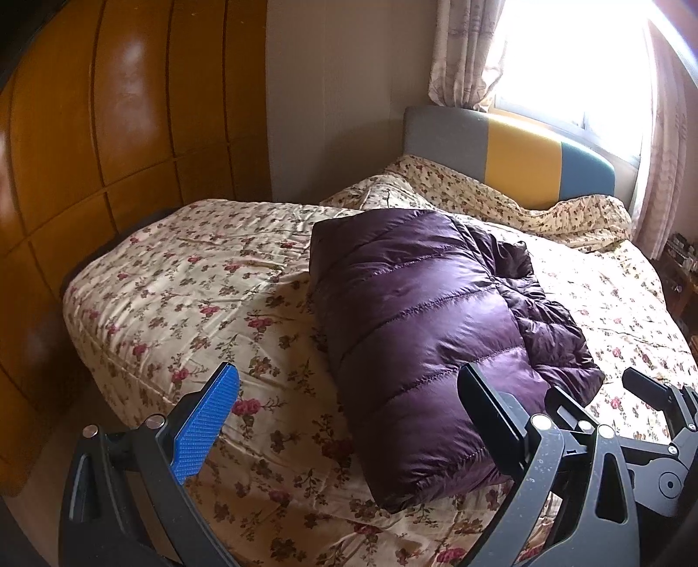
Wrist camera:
**Is the surface at [375, 271] at a shallower depth than the floral bed cover @ [183, 288]? Format: JSON**
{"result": true}

**How far away from the viewer does the surface at [443, 435] sit? (Unit: mm) Format: JSON**
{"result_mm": 130}

**I'm wondering how far the surface at [198, 91] is from the floral bed cover @ [183, 288]. (Unit: mm) Format: JSON**
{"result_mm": 1183}

**What depth does the camera see the surface at [485, 424] at? (Unit: mm) Format: JSON**
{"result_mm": 79}

